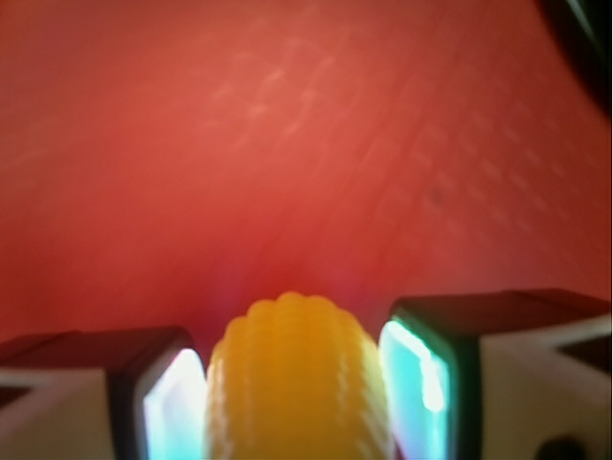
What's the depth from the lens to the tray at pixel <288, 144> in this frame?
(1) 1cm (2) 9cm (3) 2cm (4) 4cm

2

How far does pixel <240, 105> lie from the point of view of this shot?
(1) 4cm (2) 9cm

2

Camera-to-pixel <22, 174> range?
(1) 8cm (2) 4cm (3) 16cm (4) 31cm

1

